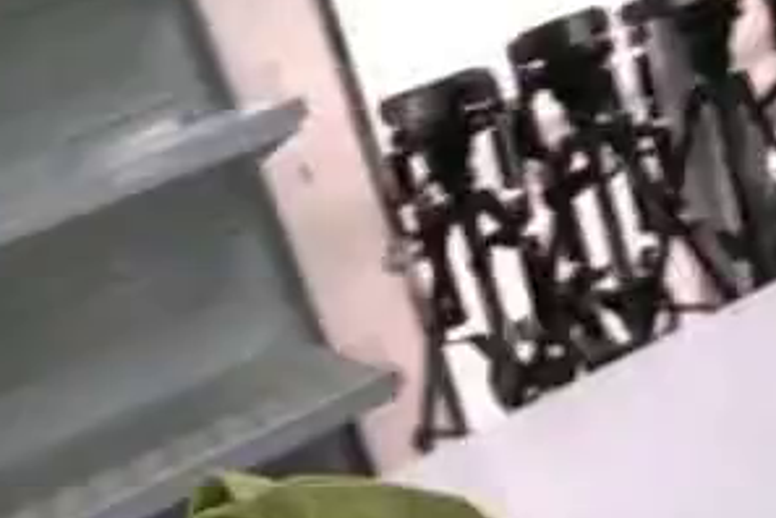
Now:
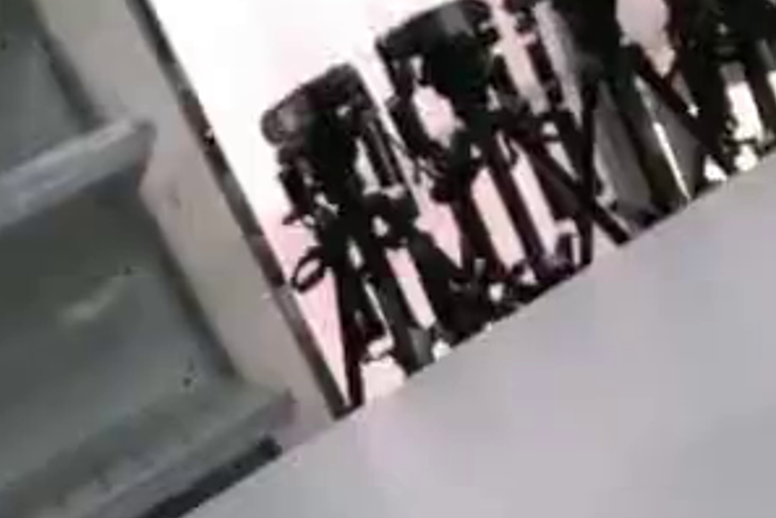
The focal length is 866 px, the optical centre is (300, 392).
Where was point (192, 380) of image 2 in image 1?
[285, 346]
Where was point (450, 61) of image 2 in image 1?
[570, 69]
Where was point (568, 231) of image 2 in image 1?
[651, 243]
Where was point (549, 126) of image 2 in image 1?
[648, 141]
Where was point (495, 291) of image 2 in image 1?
[586, 297]
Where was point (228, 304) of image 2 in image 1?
[324, 277]
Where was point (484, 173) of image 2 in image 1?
[587, 181]
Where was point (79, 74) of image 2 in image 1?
[210, 39]
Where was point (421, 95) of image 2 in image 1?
[539, 98]
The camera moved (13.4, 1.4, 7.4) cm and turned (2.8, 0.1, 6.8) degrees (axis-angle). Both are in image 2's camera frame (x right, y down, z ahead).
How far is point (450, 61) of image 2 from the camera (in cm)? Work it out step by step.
Same point in image 1: (570, 69)
Lens distortion: small
Without the rotation = (570, 69) rotated by (-2.8, -0.1, -6.8) degrees = (527, 88)
Disparity in x = 527 - 450 = 77 px
Pixels from centre = 527 - 300 = 227 px
Depth = (focal length * move right - pixels from centre * move ahead) / disparity = (866 * 13.4 - 227 * 7.4) / 77 = (11604.4 - 1679.8) / 77 = 9924.6 / 77 = 128.9 cm
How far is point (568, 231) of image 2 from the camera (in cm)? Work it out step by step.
Same point in image 1: (651, 243)
Lens distortion: small
Without the rotation = (651, 243) rotated by (-2.8, -0.1, -6.8) degrees = (629, 246)
Disparity in x = 629 - 568 = 61 px
Pixels from centre = 629 - 300 = 329 px
Depth = (focal length * move right - pixels from centre * move ahead) / disparity = (866 * 13.4 - 329 * 7.4) / 61 = (11604.4 - 2434.6) / 61 = 9169.8 / 61 = 150.3 cm
